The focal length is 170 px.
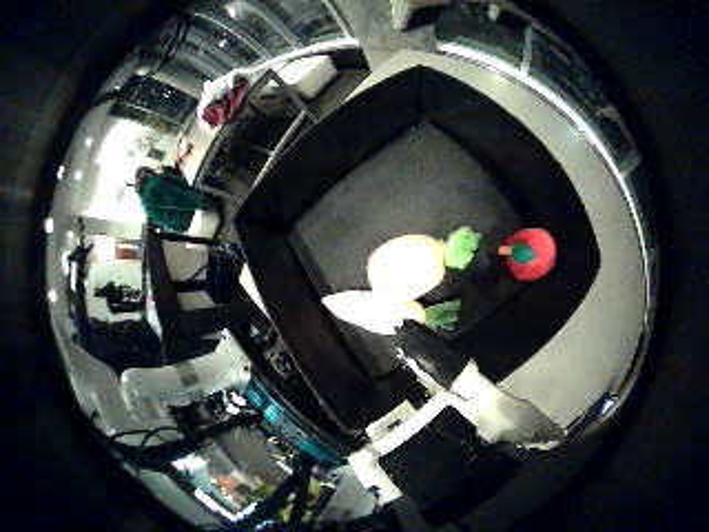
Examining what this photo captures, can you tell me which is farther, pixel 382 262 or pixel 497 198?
pixel 497 198

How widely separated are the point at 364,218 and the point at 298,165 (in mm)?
146

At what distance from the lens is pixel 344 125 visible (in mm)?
208

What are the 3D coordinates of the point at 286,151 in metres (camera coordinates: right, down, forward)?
(-0.094, -0.160, 0.203)

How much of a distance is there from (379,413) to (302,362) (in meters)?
0.12

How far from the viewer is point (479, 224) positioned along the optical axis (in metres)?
0.23

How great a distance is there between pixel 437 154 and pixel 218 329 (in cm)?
86.3

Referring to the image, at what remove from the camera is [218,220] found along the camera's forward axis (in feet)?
4.97

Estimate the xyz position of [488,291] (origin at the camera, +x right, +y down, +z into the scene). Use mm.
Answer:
(218, 46, 217)

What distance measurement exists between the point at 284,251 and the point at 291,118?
1.79m

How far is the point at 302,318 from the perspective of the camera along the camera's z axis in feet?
0.82

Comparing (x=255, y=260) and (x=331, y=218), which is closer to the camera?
(x=255, y=260)

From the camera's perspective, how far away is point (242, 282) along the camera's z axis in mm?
422

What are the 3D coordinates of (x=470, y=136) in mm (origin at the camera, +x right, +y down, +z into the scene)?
(194, -207, 190)

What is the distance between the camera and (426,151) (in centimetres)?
25.8

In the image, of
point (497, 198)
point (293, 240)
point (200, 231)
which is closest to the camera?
point (497, 198)

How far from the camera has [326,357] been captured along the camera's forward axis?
0.767 feet

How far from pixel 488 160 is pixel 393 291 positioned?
0.27 meters

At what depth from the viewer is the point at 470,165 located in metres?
0.23

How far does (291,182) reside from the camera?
257 mm

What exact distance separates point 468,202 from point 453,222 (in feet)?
0.15

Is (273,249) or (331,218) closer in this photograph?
(273,249)

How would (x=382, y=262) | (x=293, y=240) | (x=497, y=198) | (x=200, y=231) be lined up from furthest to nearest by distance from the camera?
(x=200, y=231), (x=293, y=240), (x=497, y=198), (x=382, y=262)
